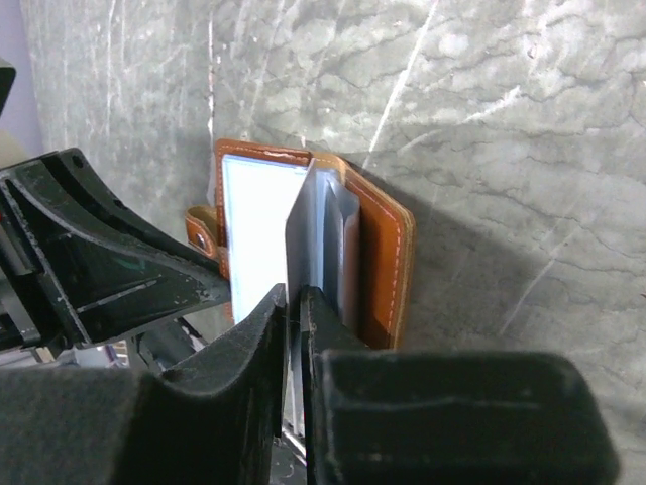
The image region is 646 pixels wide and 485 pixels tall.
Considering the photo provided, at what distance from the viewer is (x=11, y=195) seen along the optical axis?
0.20 m

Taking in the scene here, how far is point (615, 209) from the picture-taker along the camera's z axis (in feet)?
0.37

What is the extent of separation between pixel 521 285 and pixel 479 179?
3.5 centimetres

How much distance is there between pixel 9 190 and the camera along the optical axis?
0.20 metres

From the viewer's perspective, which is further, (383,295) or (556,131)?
(383,295)

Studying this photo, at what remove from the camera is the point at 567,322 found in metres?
0.13

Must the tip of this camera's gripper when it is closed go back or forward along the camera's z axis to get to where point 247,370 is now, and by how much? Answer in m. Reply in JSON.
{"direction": "back", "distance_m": 0.073}

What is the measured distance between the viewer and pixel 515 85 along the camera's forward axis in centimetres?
12.5

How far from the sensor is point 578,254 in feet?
0.40

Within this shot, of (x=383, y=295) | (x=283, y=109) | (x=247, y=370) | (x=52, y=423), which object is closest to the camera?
(x=52, y=423)

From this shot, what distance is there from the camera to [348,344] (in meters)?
0.09

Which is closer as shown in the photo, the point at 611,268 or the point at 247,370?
the point at 247,370

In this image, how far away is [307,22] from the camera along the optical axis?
18.1 centimetres

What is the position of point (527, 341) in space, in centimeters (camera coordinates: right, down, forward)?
(6.4, 3.1, 13.8)

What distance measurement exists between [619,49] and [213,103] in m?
0.20

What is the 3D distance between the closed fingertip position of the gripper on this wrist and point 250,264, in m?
0.07

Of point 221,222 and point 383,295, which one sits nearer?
point 383,295

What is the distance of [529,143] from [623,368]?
0.07m

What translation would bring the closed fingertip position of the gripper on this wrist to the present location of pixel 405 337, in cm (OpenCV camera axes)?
(4.2, 2.0, 2.6)

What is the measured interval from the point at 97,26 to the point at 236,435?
0.42m

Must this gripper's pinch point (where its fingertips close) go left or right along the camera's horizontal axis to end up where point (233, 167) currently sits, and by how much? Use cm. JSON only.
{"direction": "left", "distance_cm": 3.3}

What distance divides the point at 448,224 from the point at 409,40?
6.4 centimetres

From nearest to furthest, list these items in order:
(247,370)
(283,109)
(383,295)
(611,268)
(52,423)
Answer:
(52,423), (247,370), (611,268), (383,295), (283,109)

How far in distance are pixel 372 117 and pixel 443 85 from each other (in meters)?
0.03

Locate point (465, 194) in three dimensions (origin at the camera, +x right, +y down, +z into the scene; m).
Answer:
(0.047, -0.016, 0.144)

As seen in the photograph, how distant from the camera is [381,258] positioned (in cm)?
16.2

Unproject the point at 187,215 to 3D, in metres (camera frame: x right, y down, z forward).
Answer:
(-0.078, -0.015, 0.249)
